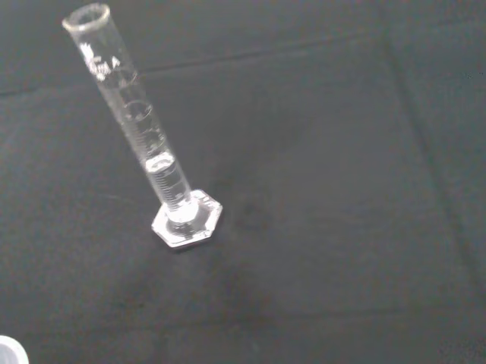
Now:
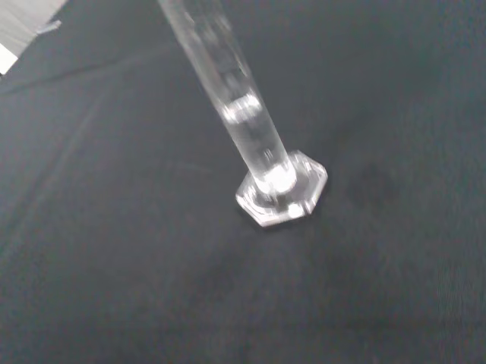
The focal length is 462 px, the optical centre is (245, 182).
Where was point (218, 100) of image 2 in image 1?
[141, 156]
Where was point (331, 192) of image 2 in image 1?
[225, 221]
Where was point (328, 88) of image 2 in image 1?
[222, 135]
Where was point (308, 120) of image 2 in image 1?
[207, 162]
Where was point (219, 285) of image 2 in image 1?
[139, 295]
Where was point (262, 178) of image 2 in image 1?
[172, 211]
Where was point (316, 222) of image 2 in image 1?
[214, 245]
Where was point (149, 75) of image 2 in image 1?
[63, 110]
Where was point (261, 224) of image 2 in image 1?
[171, 246]
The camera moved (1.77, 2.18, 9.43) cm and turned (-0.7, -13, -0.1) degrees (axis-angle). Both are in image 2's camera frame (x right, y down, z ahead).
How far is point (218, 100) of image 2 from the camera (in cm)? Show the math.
In image 1: (141, 156)
Lens distortion: small
With the camera's turn undone = (141, 156) rotated by (0.7, 13, 0.1) degrees = (248, 151)
Parallax in y = 151 - 100 = 51 px
Pixels from centre = 151 - 182 = -31 px
Depth = (focal length * move down - pixels from centre * move ahead) / parallax = (462 * 2.18 - (-31) * 9.43) / 51 = (1007.16 - (-292.33)) / 51 = 1299.49 / 51 = 25.5 cm
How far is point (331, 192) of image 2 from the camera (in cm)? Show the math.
In image 1: (225, 221)
Lens distortion: small
With the camera's turn undone = (225, 221) rotated by (0.7, 13, 0.1) degrees = (331, 216)
Parallax in y = 216 - 192 = 24 px
Pixels from centre = 216 - 182 = 34 px
Depth = (focal length * move down - pixels from centre * move ahead) / parallax = (462 * 2.18 - 34 * 9.43) / 24 = (1007.16 - 320.62) / 24 = 686.54 / 24 = 28.6 cm
